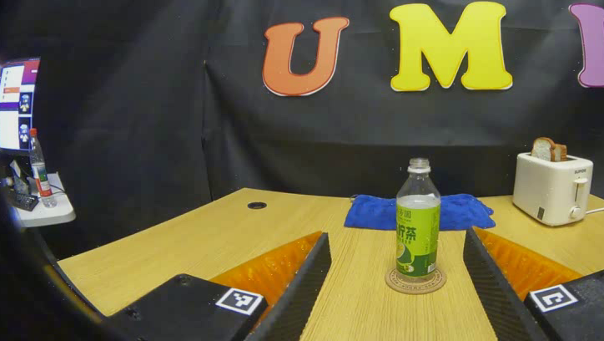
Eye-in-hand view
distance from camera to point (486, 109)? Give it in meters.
About 0.523 m.
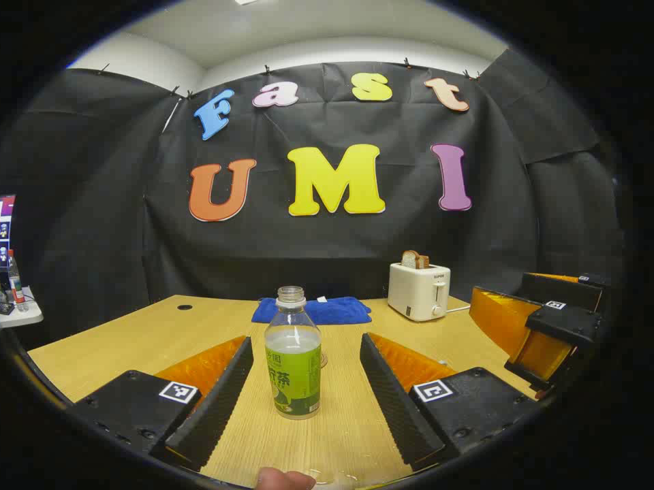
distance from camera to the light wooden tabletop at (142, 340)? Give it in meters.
About 0.292 m.
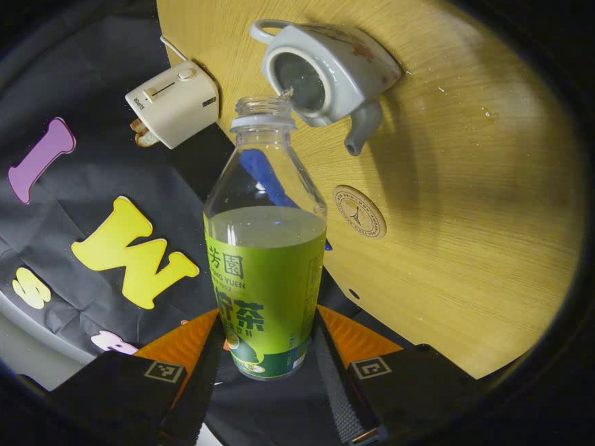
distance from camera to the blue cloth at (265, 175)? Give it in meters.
About 0.090 m.
